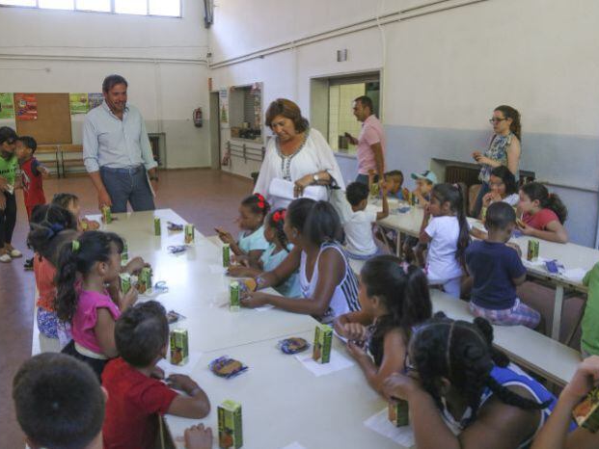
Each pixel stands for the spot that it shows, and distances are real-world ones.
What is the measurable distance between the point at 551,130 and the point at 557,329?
2.59 metres

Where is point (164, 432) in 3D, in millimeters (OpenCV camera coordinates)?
(-443, 682, 1698)

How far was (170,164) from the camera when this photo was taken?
45.5 ft

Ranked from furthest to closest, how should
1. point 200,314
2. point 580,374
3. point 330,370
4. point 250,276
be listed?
point 250,276
point 200,314
point 330,370
point 580,374

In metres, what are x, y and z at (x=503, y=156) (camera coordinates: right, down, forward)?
(1.99, -0.66, 5.03)

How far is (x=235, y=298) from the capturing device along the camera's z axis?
238 centimetres

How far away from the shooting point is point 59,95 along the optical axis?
12.4 m

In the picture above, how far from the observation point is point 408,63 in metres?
6.65

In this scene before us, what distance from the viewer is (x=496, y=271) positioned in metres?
2.89

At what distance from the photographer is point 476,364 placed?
127cm

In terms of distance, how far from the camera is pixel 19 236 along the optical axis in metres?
6.74

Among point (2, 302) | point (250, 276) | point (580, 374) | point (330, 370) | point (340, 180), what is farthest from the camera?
point (2, 302)

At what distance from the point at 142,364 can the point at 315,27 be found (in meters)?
7.97

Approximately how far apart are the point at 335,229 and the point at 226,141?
1114 centimetres

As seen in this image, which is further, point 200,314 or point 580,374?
point 200,314

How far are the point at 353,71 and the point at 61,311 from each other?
6.58 metres

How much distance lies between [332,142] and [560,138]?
474 centimetres

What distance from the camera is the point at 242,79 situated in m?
11.8

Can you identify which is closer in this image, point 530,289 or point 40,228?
point 40,228

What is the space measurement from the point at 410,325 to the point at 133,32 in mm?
12942

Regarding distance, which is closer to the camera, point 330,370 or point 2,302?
point 330,370

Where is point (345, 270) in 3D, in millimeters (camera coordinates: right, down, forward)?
(225, 222, 2509)

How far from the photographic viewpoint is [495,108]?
5.51 metres
